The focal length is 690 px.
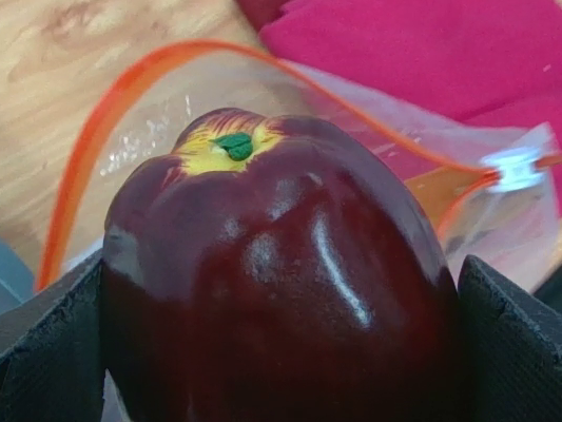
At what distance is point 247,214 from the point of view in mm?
114

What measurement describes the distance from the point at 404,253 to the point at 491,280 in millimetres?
19

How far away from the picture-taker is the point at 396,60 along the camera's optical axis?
45.6 centimetres

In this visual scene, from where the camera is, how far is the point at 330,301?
0.365 ft

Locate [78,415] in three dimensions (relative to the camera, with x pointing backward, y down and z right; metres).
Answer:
(-0.118, 0.035, -0.034)

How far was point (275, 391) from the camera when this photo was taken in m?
0.111

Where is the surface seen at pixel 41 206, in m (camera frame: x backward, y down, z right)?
(-0.422, -0.003, -0.146)

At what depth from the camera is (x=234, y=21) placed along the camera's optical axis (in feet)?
1.596

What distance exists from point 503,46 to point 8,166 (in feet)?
1.140

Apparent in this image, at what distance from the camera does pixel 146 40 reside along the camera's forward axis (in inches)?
18.46

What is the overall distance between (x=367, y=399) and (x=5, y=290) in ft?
0.890

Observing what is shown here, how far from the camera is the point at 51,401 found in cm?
10.5

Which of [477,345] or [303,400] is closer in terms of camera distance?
[303,400]

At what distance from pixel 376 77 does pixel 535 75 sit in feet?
0.416

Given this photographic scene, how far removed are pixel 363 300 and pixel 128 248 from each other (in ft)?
0.148

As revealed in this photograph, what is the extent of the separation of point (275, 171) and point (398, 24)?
38.2 cm

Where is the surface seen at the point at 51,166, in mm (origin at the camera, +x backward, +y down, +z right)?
(-430, -28, -144)

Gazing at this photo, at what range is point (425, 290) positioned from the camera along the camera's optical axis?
12.3 cm

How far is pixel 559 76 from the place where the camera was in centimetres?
49.2
